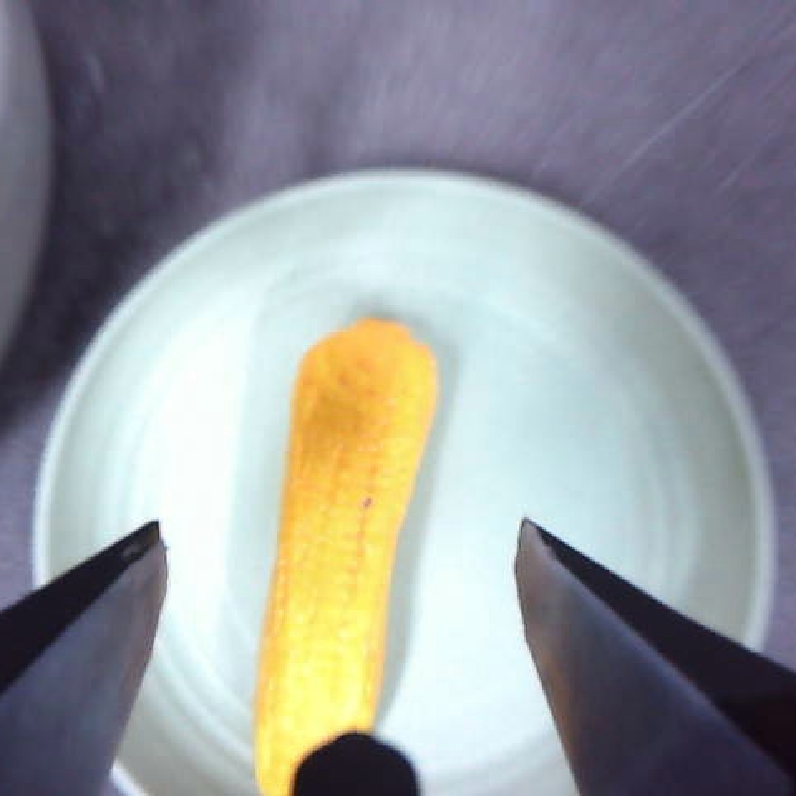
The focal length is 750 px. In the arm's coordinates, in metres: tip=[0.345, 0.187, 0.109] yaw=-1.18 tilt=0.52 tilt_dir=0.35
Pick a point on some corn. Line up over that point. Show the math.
Corn: at (347, 531)
Where the gripper would land: (335, 530)
Gap right in the image ≈ 0.003 m
Gap up in the image ≈ 0.000 m
Image right, in the arm's axes = (cos(yaw), sin(yaw)) = (cos(-1.18), sin(-1.18)) = (0.381, -0.925)
Image up, in the arm's axes = (-sin(yaw), cos(yaw)) = (0.925, 0.381)
Move = gap right × image right + gap up × image up = 0.003 × (0.381, -0.925) + 0.000 × (0.925, 0.381) = (0.001, -0.003) m
Goal = tip + move = (0.345, 0.187) + (0.001, -0.003) = (0.346, 0.184) m
Distance to move = √(0.001² + (-0.003)²) = 0.003 m
Lined up already (within 0.02 m)? 0.003 < 0.02, so yes
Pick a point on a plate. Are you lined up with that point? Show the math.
Plate: at (596, 367)
Where the gripper would land: (335, 530)
Gap right in the image ≈ 0.080 m
Gap up in the image ≈ 0.049 m
Image right, in the arm's axes = (cos(yaw), sin(yaw)) = (cos(-1.18), sin(-1.18)) = (0.381, -0.925)
Image up, in the arm's axes = (-sin(yaw), cos(yaw)) = (0.925, 0.381)
Move = gap right × image right + gap up × image up = 0.080 × (0.381, -0.925) + 0.049 × (0.925, 0.381) = (0.076, -0.055) m
Goal = tip + move = (0.345, 0.187) + (0.076, -0.055) = (0.421, 0.132) m
Distance to move = √(0.076² + (-0.055)²) = 0.094 m
Lined up (within 0.02 m)? 0.094 ≥ 0.02, so no
